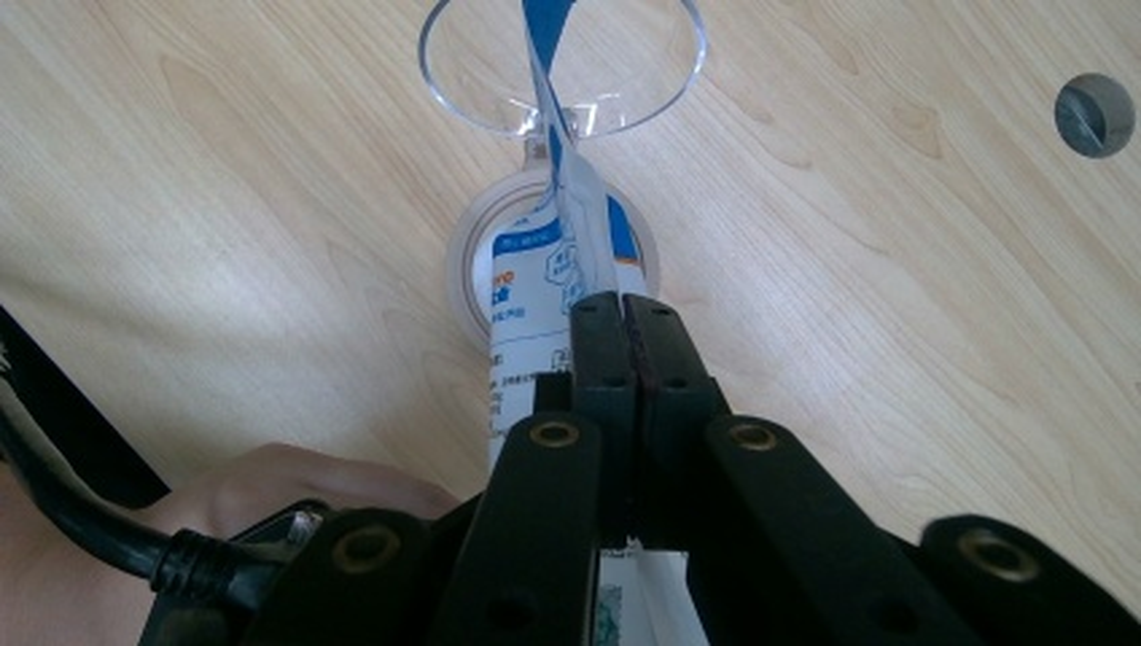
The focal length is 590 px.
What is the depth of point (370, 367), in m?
0.299
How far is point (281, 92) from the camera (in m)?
0.301
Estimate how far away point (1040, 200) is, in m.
0.331
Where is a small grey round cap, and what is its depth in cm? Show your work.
Position in the image: (1093, 114)
Opposite edges: (1095, 74), (1095, 157)
Size in pixels = 157 - 74 = 83 px
Physical size: about 4.8 cm
Depth = focal length * physical size / size in pixels = 590 * 4.8 / 83 = 34.1 cm
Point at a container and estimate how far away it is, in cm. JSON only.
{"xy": [472, 265], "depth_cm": 30.5}
